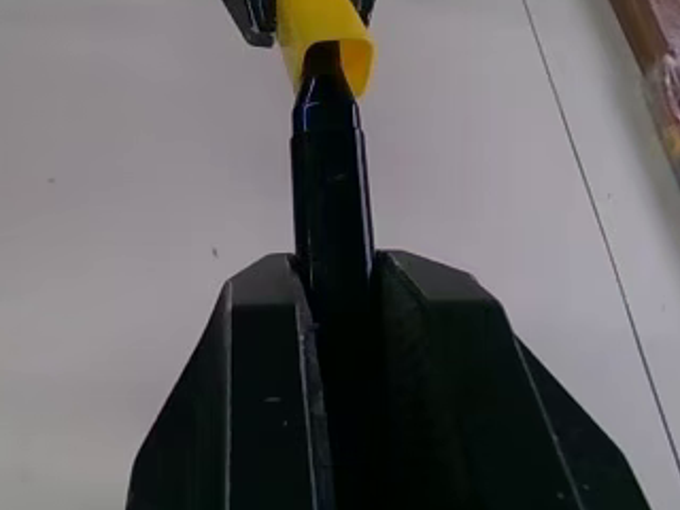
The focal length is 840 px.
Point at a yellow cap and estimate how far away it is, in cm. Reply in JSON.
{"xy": [317, 11], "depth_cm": 11.1}
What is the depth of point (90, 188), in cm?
25.6
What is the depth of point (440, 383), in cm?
6.7
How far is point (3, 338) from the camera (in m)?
0.222
